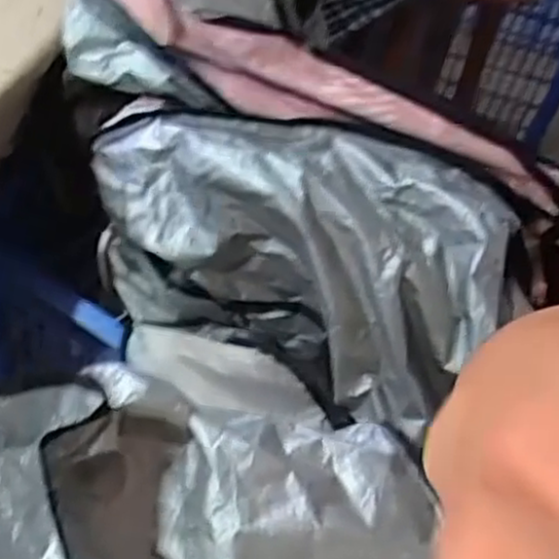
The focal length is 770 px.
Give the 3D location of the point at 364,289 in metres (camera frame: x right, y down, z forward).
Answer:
(0.063, 0.009, 0.611)

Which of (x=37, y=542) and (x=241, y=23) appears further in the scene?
(x=241, y=23)

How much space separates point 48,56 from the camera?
0.740m

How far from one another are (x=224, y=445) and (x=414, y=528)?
0.388ft

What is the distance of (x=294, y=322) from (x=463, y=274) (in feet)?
0.510

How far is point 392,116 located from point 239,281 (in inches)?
7.52

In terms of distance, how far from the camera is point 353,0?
53.57 inches

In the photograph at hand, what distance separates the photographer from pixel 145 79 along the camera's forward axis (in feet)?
2.423

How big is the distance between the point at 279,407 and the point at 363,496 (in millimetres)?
194

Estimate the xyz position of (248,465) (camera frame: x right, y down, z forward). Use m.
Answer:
(-0.018, 0.107, 0.436)

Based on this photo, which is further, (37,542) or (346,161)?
(346,161)

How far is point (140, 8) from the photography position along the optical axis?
2.547 ft

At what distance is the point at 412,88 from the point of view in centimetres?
199.0

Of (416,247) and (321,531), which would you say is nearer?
(321,531)

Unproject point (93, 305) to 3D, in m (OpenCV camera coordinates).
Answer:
(-0.186, 0.026, 0.748)

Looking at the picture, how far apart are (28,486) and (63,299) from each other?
0.361 m

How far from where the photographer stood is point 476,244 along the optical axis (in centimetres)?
59.9

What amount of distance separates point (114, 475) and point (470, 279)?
308 mm

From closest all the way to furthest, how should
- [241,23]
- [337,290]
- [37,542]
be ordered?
[37,542] < [337,290] < [241,23]

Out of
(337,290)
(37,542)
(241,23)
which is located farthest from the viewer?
(241,23)

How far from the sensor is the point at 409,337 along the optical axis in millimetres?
607

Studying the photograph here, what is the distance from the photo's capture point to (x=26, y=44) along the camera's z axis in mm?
773

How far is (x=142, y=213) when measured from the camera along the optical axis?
2.121 ft
